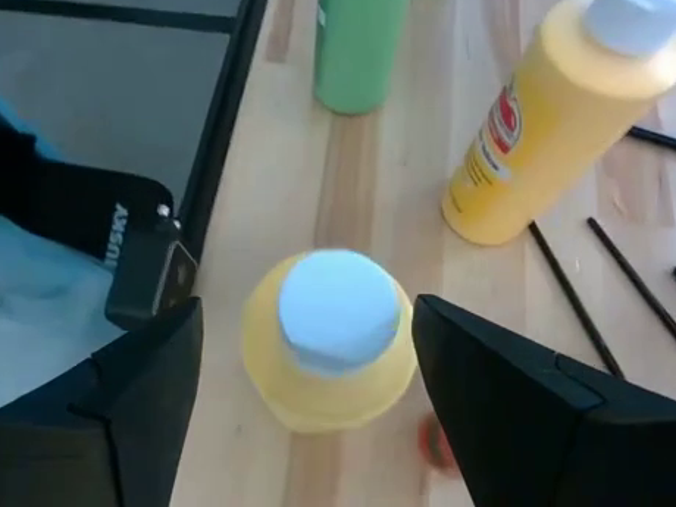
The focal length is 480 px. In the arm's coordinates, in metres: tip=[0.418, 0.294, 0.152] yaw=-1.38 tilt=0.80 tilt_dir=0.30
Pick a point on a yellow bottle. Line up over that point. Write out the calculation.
Yellow bottle: at (331, 338)
Spot straight below the gripper: (320, 320)
Offset right in the image ≈ 0.002 m
Offset up in the image ≈ -0.004 m
Image right, in the arm's axes = (cos(yaw), sin(yaw)) = (cos(-1.38), sin(-1.38)) = (0.190, -0.982)
Image up, in the arm's axes = (-sin(yaw), cos(yaw)) = (0.982, 0.190)
Move = offset right × image right + offset up × image up = 0.002 × (0.190, -0.982) + (-0.004) × (0.982, 0.190) = (-0.004, -0.003) m
Target = tip + move = (0.418, 0.294) + (-0.004, -0.003) = (0.414, 0.291) m
Length of the move = √((-0.004)² + (-0.003)²) = 0.005 m
Lined up to begin with (within 0.02 m)? 0.005 < 0.02, so yes
